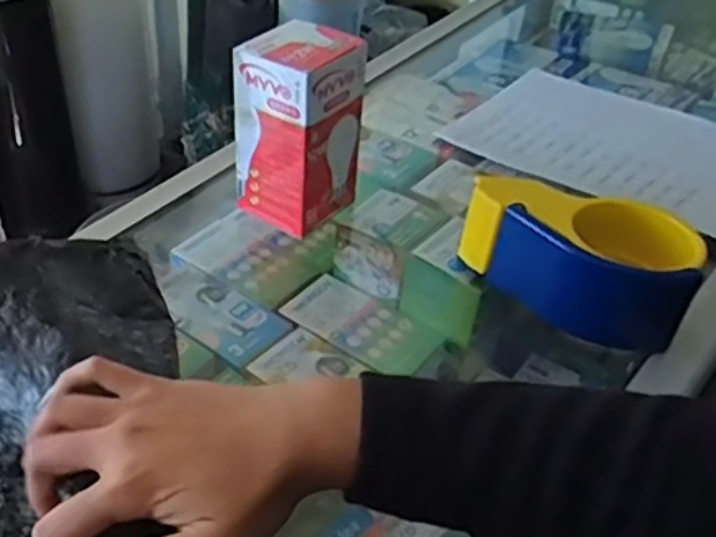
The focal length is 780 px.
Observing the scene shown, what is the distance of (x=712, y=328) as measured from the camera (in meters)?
0.610

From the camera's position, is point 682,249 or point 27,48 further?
point 27,48

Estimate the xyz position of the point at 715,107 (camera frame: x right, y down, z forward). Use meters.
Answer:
(0.381, -0.176, 0.963)

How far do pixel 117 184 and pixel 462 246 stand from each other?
48.10 inches

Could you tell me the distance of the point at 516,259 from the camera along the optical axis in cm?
52.9

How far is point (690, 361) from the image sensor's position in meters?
0.614

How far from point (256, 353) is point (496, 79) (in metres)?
0.540

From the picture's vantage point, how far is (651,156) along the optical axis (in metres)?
0.693

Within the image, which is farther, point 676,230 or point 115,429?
point 676,230

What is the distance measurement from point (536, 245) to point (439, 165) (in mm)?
211

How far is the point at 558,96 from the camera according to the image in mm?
783

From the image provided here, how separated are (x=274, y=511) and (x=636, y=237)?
338 mm

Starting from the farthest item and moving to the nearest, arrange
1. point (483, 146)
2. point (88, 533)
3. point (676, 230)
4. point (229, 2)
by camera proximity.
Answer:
point (229, 2)
point (483, 146)
point (676, 230)
point (88, 533)

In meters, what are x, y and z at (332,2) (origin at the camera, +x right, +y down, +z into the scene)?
(-0.041, -0.382, 1.144)

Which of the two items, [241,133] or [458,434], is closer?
[458,434]

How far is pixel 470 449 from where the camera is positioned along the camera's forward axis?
31.6 cm

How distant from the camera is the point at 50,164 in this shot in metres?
1.388

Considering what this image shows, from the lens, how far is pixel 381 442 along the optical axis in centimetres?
31.8

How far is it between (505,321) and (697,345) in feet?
0.482

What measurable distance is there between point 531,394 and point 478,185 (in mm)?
234

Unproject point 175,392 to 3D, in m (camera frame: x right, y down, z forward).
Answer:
(-0.078, 0.053, 0.326)

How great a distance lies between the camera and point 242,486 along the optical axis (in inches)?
11.78

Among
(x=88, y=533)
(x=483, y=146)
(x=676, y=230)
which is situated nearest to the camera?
(x=88, y=533)
